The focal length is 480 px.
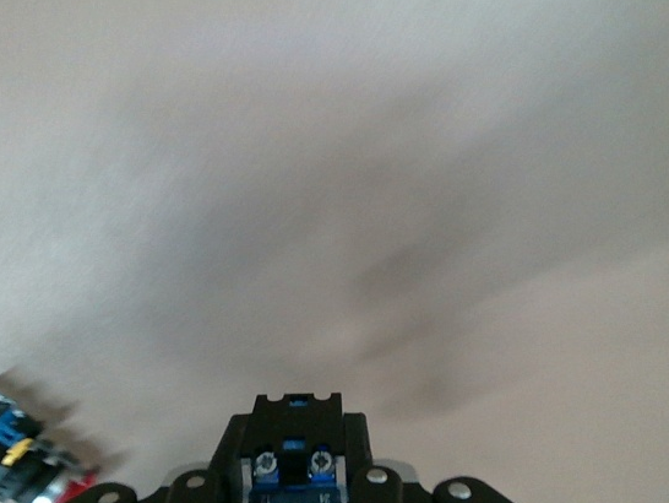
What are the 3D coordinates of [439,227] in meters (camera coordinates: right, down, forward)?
(0.043, -0.010, 0.194)

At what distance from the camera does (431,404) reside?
229 mm

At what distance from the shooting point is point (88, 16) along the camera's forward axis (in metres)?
0.171

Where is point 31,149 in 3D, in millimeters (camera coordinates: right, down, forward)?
(-123, -41, 190)

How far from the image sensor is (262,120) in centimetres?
18.2

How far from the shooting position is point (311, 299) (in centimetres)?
21.0

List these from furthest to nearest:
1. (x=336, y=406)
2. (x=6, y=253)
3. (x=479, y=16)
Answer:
1. (x=6, y=253)
2. (x=479, y=16)
3. (x=336, y=406)

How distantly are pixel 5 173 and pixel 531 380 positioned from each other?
24.8cm

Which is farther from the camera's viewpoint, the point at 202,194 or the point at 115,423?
the point at 115,423

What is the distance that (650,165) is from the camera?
18.1cm

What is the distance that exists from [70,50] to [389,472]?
0.593 ft

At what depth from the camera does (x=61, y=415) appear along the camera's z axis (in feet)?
0.798

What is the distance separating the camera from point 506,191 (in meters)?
0.188

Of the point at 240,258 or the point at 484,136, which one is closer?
the point at 484,136

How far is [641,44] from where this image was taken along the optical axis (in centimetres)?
16.6

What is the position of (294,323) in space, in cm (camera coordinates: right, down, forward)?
(-1.8, 3.3, 21.5)

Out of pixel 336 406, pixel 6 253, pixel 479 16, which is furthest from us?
pixel 6 253

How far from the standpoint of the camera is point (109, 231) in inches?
7.96

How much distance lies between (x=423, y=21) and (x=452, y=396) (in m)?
0.163

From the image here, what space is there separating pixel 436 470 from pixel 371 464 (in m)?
0.140

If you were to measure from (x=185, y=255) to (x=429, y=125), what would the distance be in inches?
4.50

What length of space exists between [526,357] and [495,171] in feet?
0.292

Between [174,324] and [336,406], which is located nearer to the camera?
[336,406]
